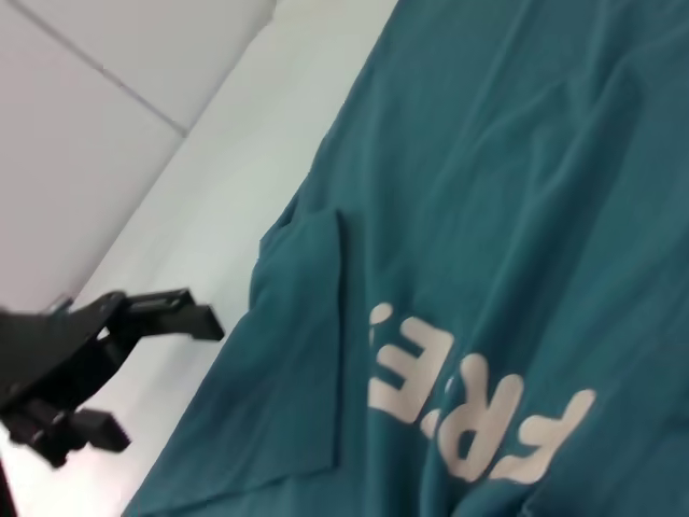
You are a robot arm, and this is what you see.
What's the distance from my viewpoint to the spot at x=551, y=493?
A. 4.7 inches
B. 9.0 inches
B
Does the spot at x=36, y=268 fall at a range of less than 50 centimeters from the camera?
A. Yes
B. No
B
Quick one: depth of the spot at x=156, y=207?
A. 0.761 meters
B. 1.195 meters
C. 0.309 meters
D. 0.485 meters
A
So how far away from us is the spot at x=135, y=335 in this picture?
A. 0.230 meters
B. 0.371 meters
B
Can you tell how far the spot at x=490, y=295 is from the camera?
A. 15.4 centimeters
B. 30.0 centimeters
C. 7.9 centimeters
B
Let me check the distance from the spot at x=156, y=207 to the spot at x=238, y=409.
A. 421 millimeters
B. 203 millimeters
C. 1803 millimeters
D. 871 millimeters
A
